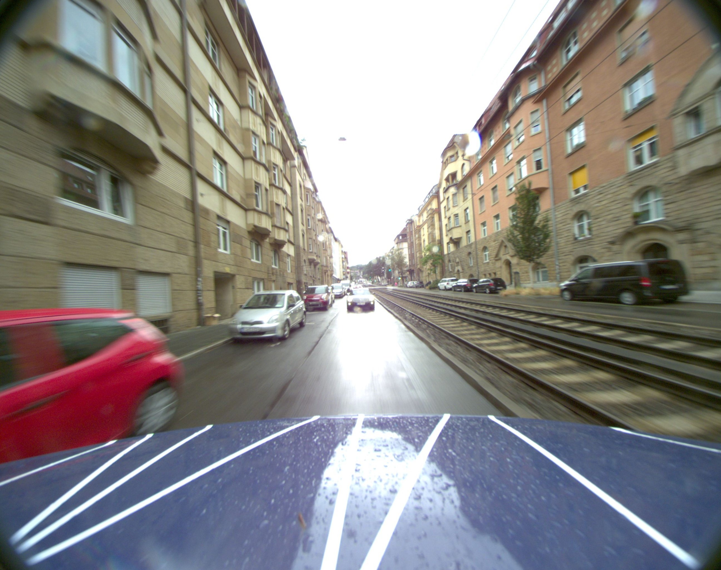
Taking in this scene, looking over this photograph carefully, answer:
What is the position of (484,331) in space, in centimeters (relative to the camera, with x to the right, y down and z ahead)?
(388, 136, 803)

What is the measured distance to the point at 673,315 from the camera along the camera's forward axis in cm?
865

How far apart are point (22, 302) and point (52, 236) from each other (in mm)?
1544

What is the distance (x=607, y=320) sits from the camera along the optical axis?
7.91m

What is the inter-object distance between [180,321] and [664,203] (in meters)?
23.7

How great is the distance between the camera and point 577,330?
7.60 metres

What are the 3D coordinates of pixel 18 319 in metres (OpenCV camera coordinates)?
(-6.75, 0.63, 4.98)

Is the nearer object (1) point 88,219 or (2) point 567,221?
(1) point 88,219

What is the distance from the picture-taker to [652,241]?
1404cm

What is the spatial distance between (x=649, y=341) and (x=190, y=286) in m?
14.3

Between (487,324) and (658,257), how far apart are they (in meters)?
15.1

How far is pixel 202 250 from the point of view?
11.0 metres

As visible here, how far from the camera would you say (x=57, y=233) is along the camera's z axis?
5706mm

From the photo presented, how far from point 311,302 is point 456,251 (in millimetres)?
32725

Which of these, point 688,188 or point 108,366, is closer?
point 108,366

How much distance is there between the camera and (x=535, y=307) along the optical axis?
1281cm

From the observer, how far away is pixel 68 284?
19.6 ft

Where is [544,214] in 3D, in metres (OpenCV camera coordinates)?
(15.76, -6.34, 21.90)

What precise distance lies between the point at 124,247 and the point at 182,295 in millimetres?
2730

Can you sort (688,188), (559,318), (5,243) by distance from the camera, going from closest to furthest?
(5,243) → (559,318) → (688,188)

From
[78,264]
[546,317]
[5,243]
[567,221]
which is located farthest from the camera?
[567,221]

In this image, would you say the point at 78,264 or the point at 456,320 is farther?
the point at 456,320

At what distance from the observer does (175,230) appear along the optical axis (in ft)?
31.0
